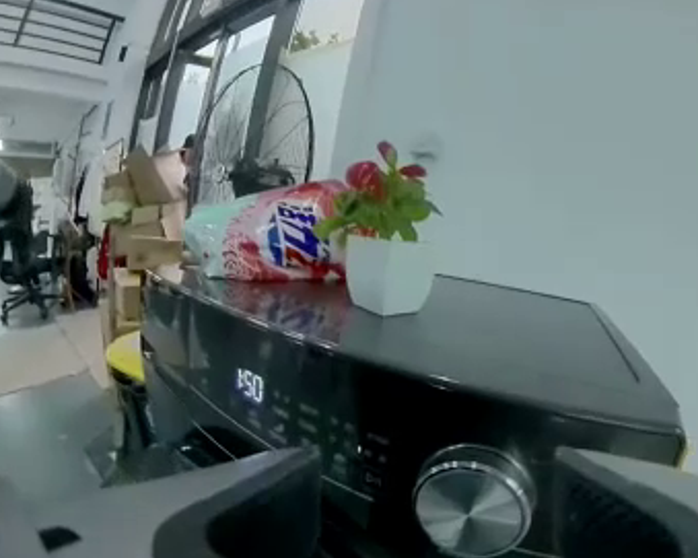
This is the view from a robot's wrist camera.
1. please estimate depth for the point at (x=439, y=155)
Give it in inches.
Roughly 36.8in.
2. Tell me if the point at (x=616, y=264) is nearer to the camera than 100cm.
Yes.
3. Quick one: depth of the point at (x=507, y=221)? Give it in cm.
Roughly 81.8cm.
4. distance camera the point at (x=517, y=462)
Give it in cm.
Roughly 12.6cm.
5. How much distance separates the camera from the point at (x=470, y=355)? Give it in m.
Roughly 0.185m.
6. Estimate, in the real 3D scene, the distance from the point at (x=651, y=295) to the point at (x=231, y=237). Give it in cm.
Roughly 95.7cm.
